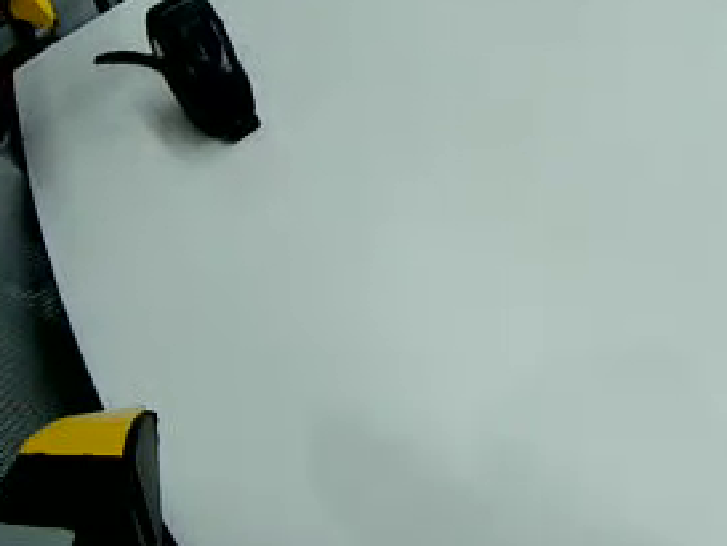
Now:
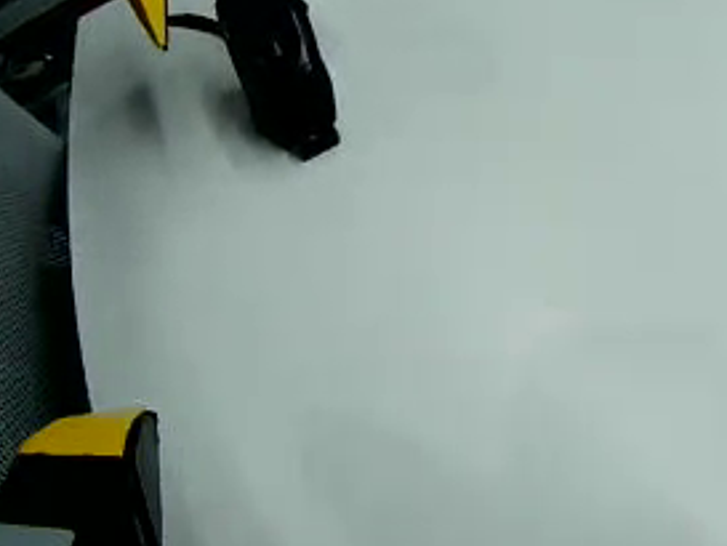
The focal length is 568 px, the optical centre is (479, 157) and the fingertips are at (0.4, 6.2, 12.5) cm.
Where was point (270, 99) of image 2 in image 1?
[202, 99]
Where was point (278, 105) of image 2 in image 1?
[205, 101]
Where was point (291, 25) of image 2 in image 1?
[212, 34]
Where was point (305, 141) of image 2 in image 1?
[232, 127]
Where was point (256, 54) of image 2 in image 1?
[187, 63]
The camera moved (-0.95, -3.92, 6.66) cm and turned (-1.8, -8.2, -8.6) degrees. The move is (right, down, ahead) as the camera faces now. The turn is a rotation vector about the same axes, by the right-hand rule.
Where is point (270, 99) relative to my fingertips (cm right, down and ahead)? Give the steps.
Same point in image 1: (202, 99)
Lens distortion: too large to triangulate
Depth ≈ 28.5 cm
Right of the camera ≈ -11.0 cm
Down from the camera ≈ -3.1 cm
Offset = (right, down, depth) - fingertips = (-11.0, -3.1, 28.5) - (0.4, 6.2, 12.5) = (-11.4, -9.3, 16.0) cm
Between the fingers? no
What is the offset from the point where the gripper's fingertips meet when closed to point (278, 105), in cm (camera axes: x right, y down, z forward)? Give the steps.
Same point in image 1: (205, 101)
Lens distortion: too large to triangulate
Depth ≈ 28.6 cm
Right of the camera ≈ -10.6 cm
Down from the camera ≈ -2.8 cm
Offset = (right, down, depth) - fingertips = (-10.6, -2.8, 28.6) - (0.4, 6.2, 12.5) = (-11.0, -9.0, 16.1) cm
Between the fingers? no
